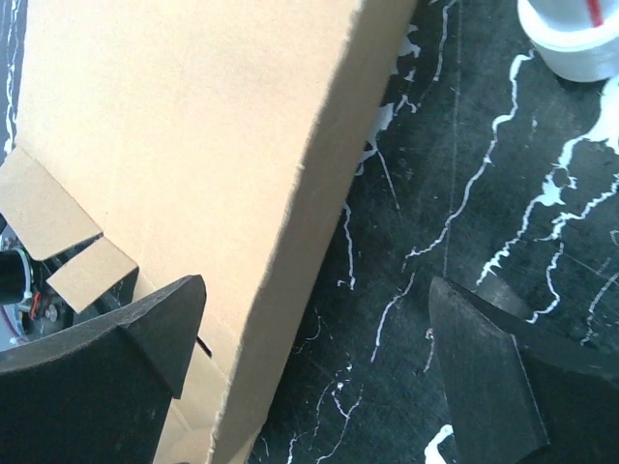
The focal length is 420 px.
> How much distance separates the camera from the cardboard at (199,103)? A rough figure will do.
About 0.28 metres
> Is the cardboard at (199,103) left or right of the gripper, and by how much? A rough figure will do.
0.08 metres left
